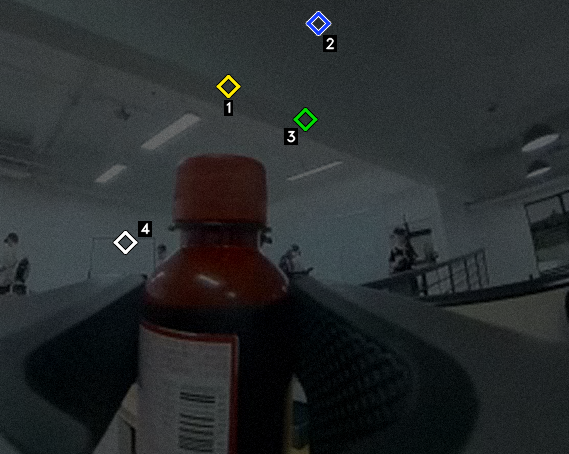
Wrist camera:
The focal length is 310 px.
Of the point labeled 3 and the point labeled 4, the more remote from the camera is the point labeled 4.
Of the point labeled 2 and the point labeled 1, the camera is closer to the point labeled 1.
